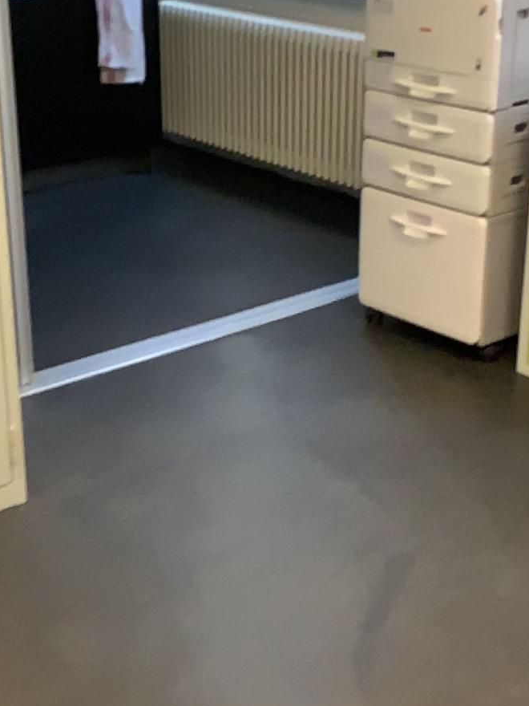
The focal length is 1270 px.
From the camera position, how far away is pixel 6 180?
8.96 feet

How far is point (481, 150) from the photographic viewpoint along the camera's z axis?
3.48 m

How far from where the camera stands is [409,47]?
3.62 m

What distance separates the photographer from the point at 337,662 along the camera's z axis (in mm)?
2407

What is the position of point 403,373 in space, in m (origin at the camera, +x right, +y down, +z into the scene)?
(0.40, 0.06, 3.65)

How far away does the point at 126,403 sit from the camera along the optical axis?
3.45m

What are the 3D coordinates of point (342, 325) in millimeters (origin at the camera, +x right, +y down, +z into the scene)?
(246, -89, 3991)

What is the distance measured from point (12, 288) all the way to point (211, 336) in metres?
1.12

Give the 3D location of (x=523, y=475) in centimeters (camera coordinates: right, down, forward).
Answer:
(62, 29, 310)

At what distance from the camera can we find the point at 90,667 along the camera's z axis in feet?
7.82

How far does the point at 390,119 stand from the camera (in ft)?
12.2

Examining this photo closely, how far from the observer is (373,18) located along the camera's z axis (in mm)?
3717

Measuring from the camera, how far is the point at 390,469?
3.12 m
